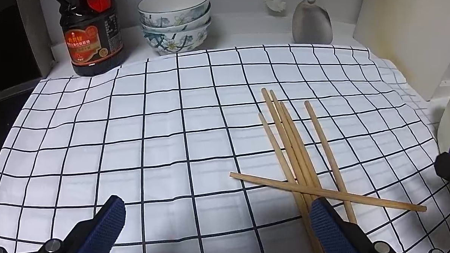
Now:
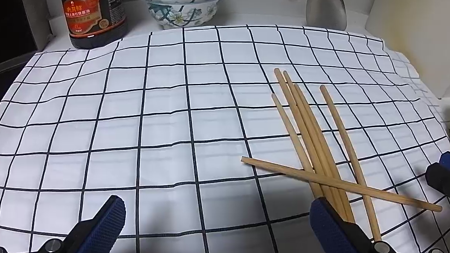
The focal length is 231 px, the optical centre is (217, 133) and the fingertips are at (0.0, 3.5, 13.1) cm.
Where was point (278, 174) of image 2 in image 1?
[263, 186]
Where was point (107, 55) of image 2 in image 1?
[108, 83]
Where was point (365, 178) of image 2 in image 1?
[345, 185]
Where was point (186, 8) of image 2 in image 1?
[178, 36]
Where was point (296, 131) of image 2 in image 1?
[280, 146]
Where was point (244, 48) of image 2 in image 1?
[233, 70]
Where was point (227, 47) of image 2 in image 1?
[218, 70]
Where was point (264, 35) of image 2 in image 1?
[252, 56]
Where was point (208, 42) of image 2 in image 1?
[200, 67]
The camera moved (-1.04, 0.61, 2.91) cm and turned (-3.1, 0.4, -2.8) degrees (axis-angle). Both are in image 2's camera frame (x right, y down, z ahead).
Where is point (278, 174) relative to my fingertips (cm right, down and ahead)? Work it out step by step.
Match in image 1: (263, 186)
Lens distortion: small
Without the rotation = (263, 186) rotated by (3.1, -0.4, 2.8) degrees = (259, 175)
Disparity in x = 259 - 278 = -19 px
Pixels from centre = 259 - 217 = 42 px
Depth = (focal length * move right - pixels from centre * move ahead) / disparity = (231 * (-1.04) - 42 * 2.91) / (-19) = (-240.24 - 122.22) / (-19) = -362.46 / (-19) = 19.1 cm
Right of the camera ~ 5.2 cm
Down from the camera ~ 3.5 cm
From the fingertips = (right, down, depth) - fingertips = (5.2, 3.5, 19.1) - (0.0, 3.5, 13.1) = (5.2, 0.0, 6.0) cm
If I closed now, would that point be between the fingertips? no
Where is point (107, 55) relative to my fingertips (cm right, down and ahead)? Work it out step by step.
Match in image 1: (108, 83)
Lens distortion: too large to triangulate
Estimated depth ~ 27.0 cm
Right of the camera ~ -14.8 cm
Down from the camera ~ -10.3 cm
From the fingertips = (right, down, depth) - fingertips = (-14.8, -10.3, 27.0) - (0.0, 3.5, 13.1) = (-14.8, -13.8, 13.9) cm
If I closed now, would that point be between the fingertips? no
